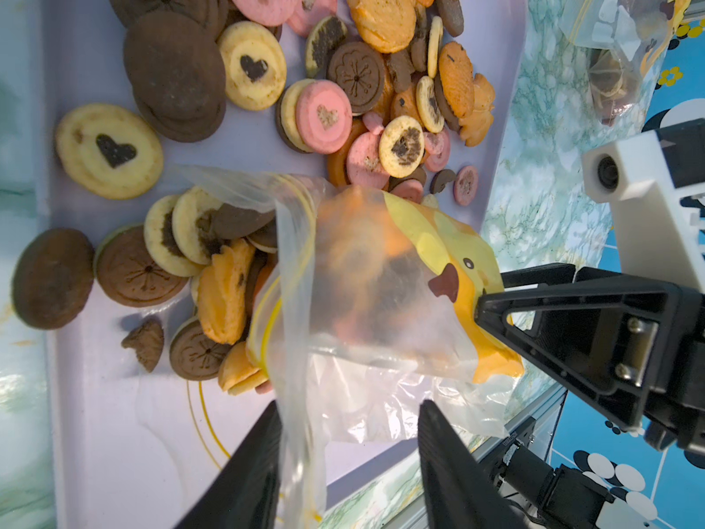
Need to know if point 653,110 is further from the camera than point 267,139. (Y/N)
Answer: Y
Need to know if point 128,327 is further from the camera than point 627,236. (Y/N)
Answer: N
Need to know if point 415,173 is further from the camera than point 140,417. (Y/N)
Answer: Y
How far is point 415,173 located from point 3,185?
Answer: 186 millimetres
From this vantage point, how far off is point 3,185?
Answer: 97 millimetres
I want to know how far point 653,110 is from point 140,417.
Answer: 931 millimetres
